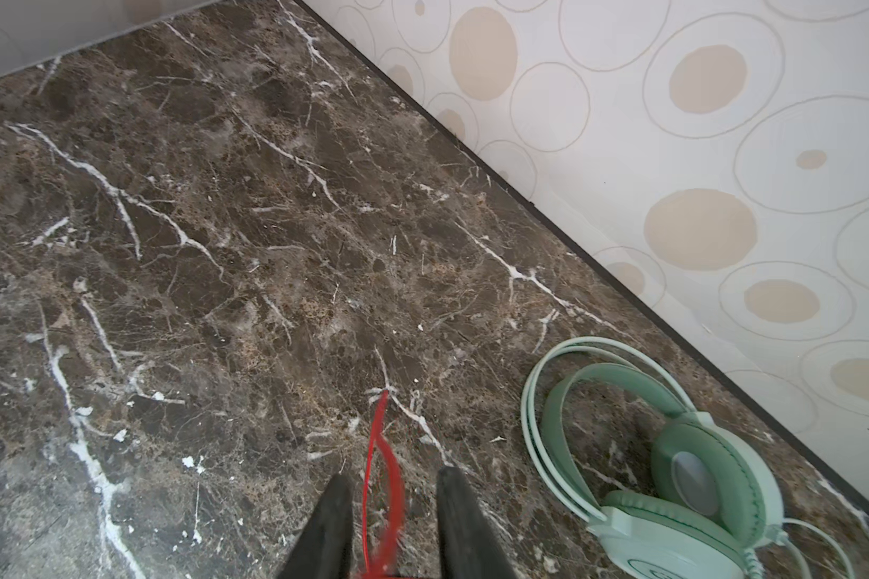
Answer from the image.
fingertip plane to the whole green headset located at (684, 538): 10 centimetres
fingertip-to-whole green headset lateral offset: Right by 23 centimetres
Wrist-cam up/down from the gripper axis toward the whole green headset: Down
